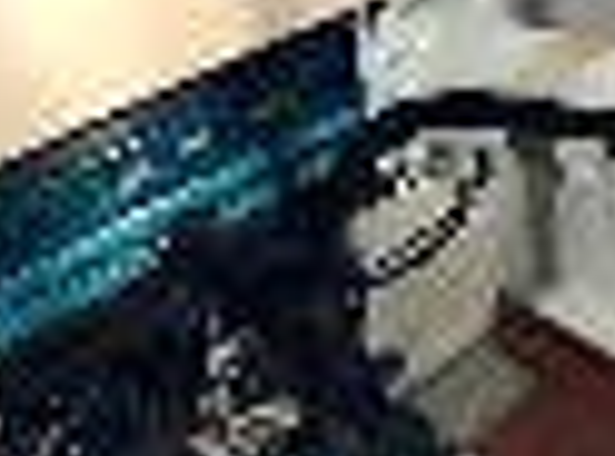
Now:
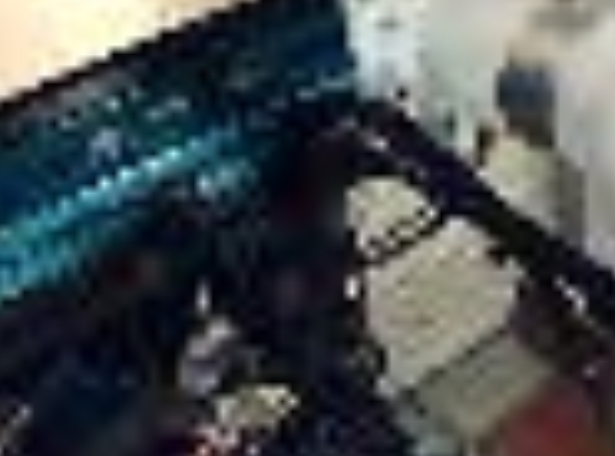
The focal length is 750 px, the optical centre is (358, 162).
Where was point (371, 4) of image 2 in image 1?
[382, 42]
